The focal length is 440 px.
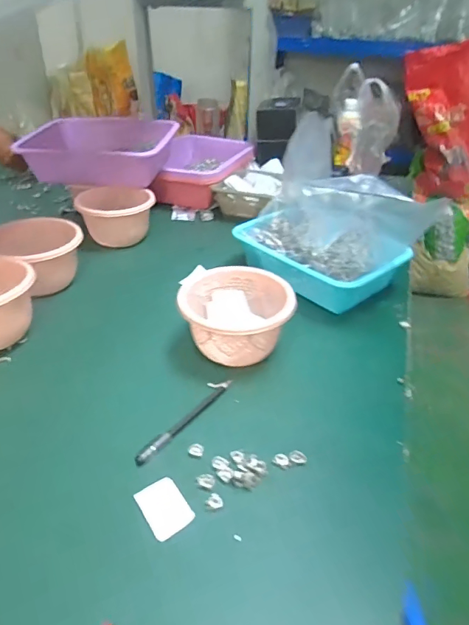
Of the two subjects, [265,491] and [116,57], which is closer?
[265,491]

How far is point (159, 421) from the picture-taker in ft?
1.643

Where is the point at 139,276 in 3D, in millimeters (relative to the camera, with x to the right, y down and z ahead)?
(-170, -66, 786)

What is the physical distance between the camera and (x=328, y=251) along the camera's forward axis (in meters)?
0.733

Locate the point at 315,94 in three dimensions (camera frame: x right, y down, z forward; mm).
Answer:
(376, -1005, 2015)

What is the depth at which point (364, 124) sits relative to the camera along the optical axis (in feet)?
3.444

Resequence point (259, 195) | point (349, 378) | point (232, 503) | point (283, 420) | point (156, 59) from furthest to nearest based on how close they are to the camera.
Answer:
point (156, 59), point (259, 195), point (349, 378), point (283, 420), point (232, 503)

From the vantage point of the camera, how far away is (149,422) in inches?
19.73

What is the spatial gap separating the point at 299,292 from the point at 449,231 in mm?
1509

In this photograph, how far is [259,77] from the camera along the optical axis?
1.104 metres

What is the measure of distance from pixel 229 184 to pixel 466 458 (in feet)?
3.709

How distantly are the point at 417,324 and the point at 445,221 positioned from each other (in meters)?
0.552

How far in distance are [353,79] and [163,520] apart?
105.8cm

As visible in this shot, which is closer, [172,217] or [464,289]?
[172,217]

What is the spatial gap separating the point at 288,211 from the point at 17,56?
6.765 ft

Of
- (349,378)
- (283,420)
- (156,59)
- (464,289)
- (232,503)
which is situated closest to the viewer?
(232,503)

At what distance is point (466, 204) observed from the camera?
1900mm

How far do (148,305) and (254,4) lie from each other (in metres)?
0.790

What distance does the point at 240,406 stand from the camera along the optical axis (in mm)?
528

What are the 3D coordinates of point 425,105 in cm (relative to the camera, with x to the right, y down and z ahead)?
(76.9, -83.1, 175.6)

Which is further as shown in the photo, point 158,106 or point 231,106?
point 158,106

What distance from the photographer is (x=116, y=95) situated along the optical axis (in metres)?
2.346

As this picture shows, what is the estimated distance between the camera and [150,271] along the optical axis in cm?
80.2
